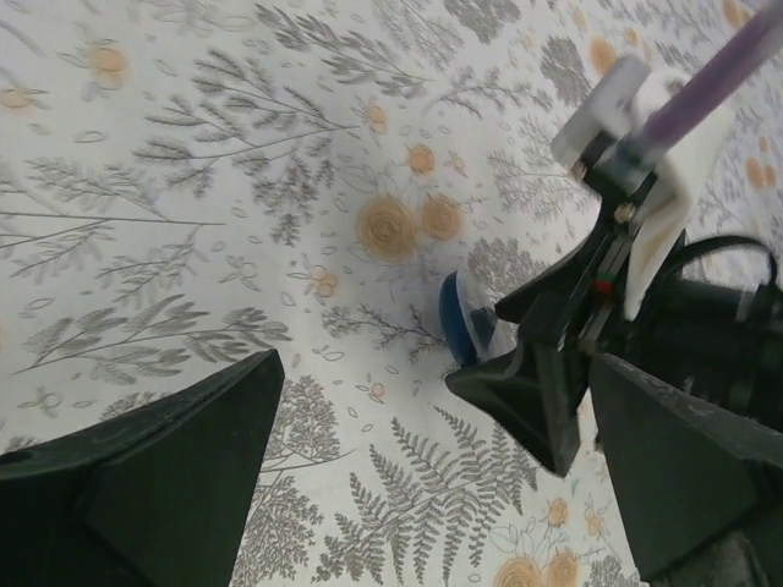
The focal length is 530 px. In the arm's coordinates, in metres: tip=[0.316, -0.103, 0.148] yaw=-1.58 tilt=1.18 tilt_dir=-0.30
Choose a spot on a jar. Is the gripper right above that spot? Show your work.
Jar: at (458, 321)
Where the gripper would land: (277, 386)
Offset right in the picture: about 0.101 m
Offset up in the picture: about 0.041 m
Picture right, in the arm's axes = (cos(yaw), sin(yaw)) = (cos(-1.58), sin(-1.58)) = (-0.009, -1.000)
Picture up, in the arm's axes = (-sin(yaw), cos(yaw)) = (1.000, -0.009)
Move = offset right * picture right + offset up * picture up = 0.101 * (-0.009, -1.000) + 0.041 * (1.000, -0.009) = (0.040, -0.101) m
New position = tip + move = (0.316, -0.103) + (0.040, -0.101) = (0.356, -0.204) m
Length of the move = sqrt(0.040^2 + (-0.101)^2) = 0.109 m
Lined up (within 0.02 m)? 0.109 >= 0.02, so no
